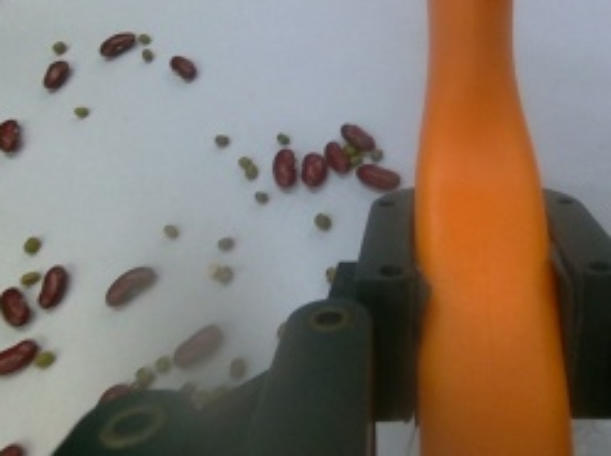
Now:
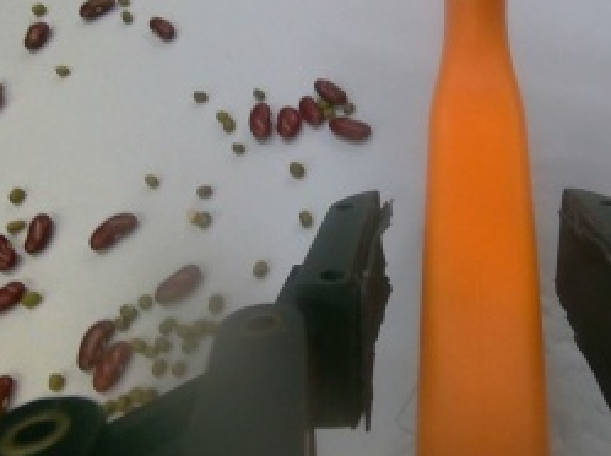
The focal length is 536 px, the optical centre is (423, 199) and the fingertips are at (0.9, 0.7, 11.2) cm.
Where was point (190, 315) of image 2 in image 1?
[210, 380]
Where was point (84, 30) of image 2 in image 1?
[104, 69]
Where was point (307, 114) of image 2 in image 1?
[334, 160]
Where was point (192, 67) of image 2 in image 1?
[214, 109]
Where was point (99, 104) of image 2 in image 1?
[118, 147]
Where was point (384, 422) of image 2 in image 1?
out of view
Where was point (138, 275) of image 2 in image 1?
[156, 335]
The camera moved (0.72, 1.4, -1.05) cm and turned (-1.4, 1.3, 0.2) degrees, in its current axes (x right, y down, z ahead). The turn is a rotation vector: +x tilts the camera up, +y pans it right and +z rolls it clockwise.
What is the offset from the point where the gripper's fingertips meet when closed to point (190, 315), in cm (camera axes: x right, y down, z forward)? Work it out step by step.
Match in image 1: (210, 380)
Lens distortion: small
With the camera's turn undone = (210, 380) rotated by (1.4, -1.3, -0.2) degrees = (198, 368)
Shift in y = 368 - 315 = 53 px
Pixels from centre = 368 - 199 = 169 px
Depth = (focal length * move down - pixels from centre * move ahead) / shift = (536 * 1.4 - 169 * (-1.05)) / 53 = (750.4 - (-177.45)) / 53 = 927.85 / 53 = 17.5 cm
Right of the camera = (x - centre x) * depth / focal length = (190 - 423) * 17.5 / 536 = -7.6 cm
Down from the camera = (y - centre y) * depth / focal length = (315 - 199) * 17.5 / 536 = 3.8 cm
Offset = (right, down, depth) - fingertips = (-7.6, 3.8, 17.5) - (0.9, 0.7, 11.2) = (-8.5, 3.1, 6.3) cm
Between the fingers? no
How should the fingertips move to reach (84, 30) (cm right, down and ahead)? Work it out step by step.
Match in image 1: (104, 69)
Lens distortion: small
With the camera's turn undone = (104, 69) rotated by (1.4, -1.3, -0.2) degrees = (85, 54)
Shift in y = 54 - 30 = 24 px
Pixels from centre = 54 - 199 = -145 px
Depth = (focal length * move down - pixels from centre * move ahead) / shift = (536 * 1.4 - (-145) * (-1.05)) / 24 = (750.4 - 152.25) / 24 = 598.15 / 24 = 24.9 cm
Right of the camera ~ -15.9 cm
Down from the camera ~ -8.0 cm
Offset = (right, down, depth) - fingertips = (-15.9, -8.0, 24.9) - (0.9, 0.7, 11.2) = (-16.8, -8.7, 13.7) cm
Between the fingers? no
